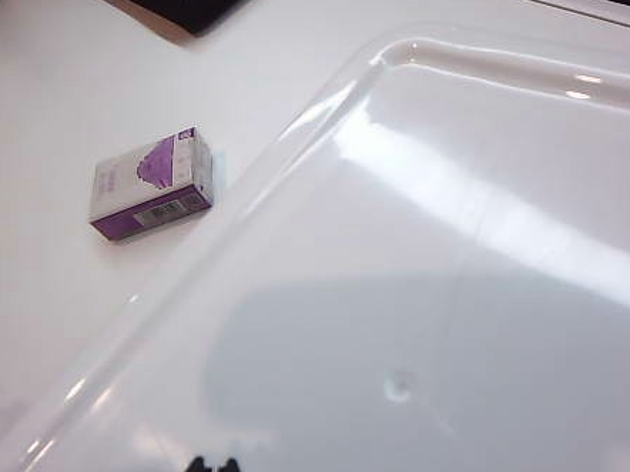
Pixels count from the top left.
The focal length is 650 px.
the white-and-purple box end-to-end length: 8.0 cm
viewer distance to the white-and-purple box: 39.2 cm
